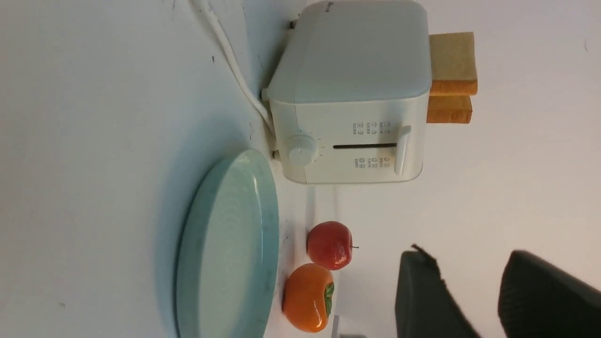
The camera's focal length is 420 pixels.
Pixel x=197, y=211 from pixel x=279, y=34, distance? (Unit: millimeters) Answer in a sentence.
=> The estimated distance from pixel x=279, y=34 to pixel x=197, y=211 is 283 mm.
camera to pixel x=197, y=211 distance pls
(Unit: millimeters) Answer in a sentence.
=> Relative to the camera, pixel x=197, y=211 sits at a depth of 280 mm.
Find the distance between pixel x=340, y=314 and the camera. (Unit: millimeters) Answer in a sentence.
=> In camera coordinates, pixel x=340, y=314 has a depth of 1267 mm.
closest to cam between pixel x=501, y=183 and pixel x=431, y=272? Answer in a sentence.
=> Of pixel x=501, y=183 and pixel x=431, y=272, the shallower in depth is pixel x=431, y=272.
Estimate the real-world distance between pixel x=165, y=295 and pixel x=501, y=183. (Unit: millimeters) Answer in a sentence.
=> In the real scene, pixel x=165, y=295 and pixel x=501, y=183 are separated by 827 mm, point to point.
